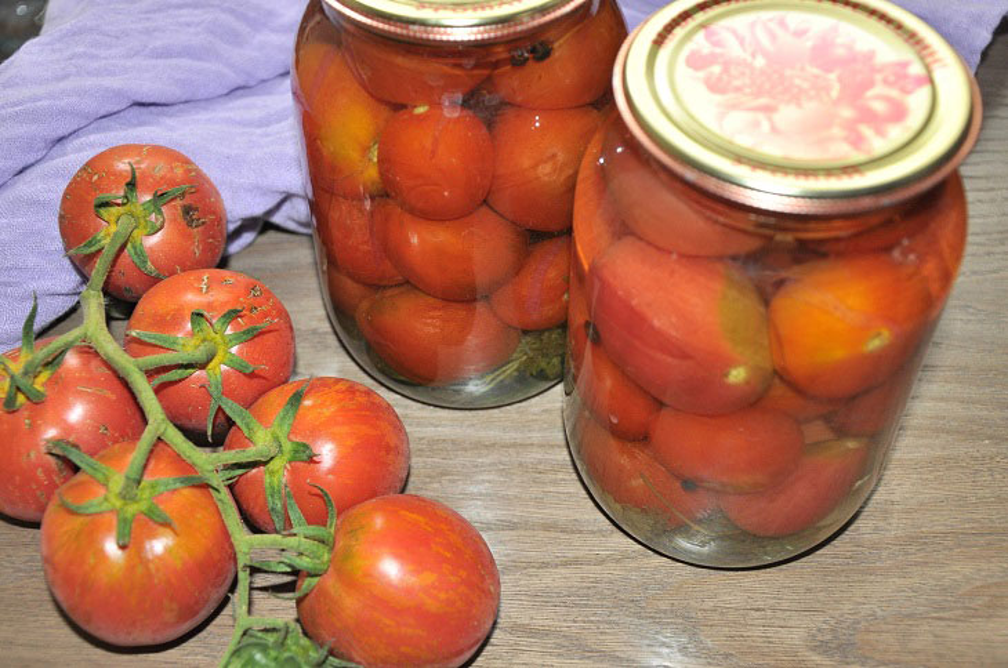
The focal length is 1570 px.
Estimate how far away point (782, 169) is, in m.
0.382
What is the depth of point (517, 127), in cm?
45.6
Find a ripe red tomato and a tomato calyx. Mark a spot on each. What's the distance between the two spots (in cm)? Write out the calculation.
Ripe red tomato: at (148, 562), depth: about 42.5 cm
Tomato calyx: at (120, 492), depth: about 42.7 cm
Difference in the image plane: about 2.0 cm
Depth difference = 42.7 - 42.5 = 0.2 cm
Distance = sqrt(difference in the image plane^2 + depth difference^2) = sqrt(2.0^2 + 0.2^2) = 2.0 cm
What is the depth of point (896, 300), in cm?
40.4
